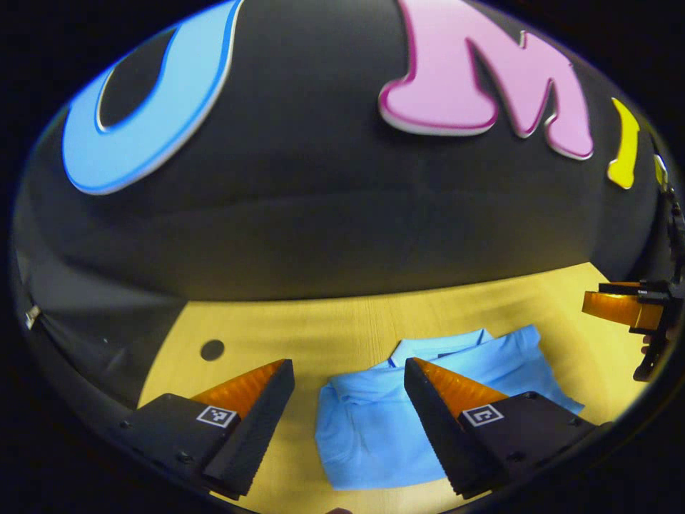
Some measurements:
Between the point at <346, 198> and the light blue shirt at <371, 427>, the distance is 0.307 m.
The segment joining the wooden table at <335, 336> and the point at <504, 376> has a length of 0.281 m.
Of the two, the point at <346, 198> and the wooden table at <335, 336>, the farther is the wooden table at <335, 336>.
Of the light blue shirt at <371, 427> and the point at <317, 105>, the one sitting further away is the light blue shirt at <371, 427>.
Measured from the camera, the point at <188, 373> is 0.290 m away.
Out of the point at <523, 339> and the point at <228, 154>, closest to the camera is the point at <228, 154>.
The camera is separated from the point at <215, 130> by 0.153 m.
